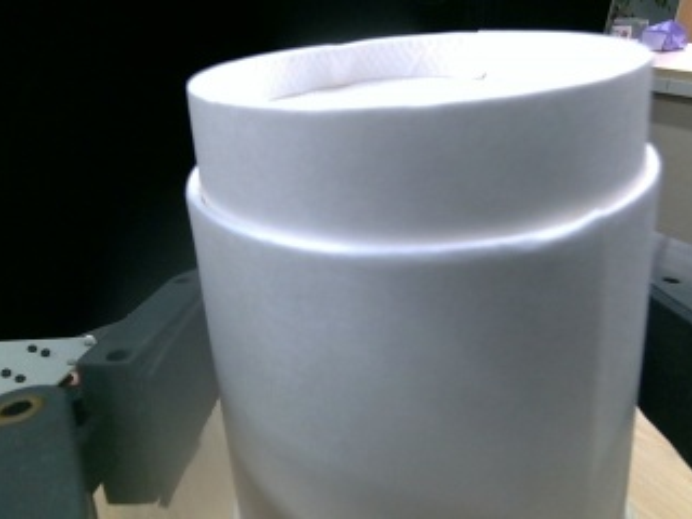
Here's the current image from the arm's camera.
**Next: the spot at (x=671, y=46) or the spot at (x=139, y=398), which is closer to the camera?**
The spot at (x=139, y=398).

**which one closer to camera, the spot at (x=673, y=496) or the spot at (x=658, y=314)?**
The spot at (x=658, y=314).

**How far away does the spot at (x=156, y=418) sit from the point where this was shot (inches)?**
About 2.8 in.

**Determine whether the spot at (x=667, y=301) is located at a distance greater than 5 in from the camera.**
Nope.

**Tell me the distance from the viewpoint to the spot at (x=156, y=407). Measure in inches.**
About 2.8 in.

